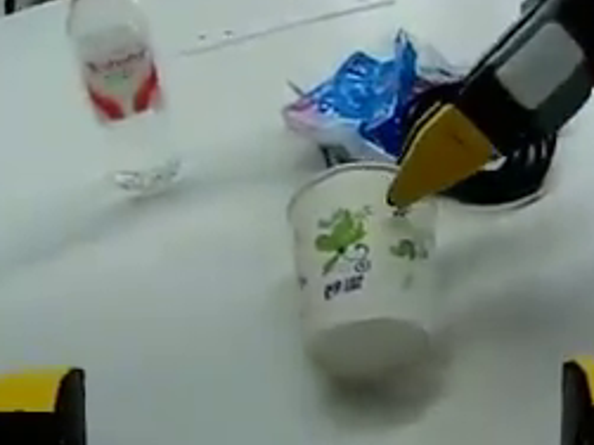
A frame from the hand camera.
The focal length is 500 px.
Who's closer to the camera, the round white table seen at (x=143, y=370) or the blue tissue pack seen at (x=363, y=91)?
round white table

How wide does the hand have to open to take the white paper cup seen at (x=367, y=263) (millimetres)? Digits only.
59

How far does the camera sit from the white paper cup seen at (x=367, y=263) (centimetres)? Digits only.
19.7

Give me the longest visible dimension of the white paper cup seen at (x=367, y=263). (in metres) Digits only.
0.101

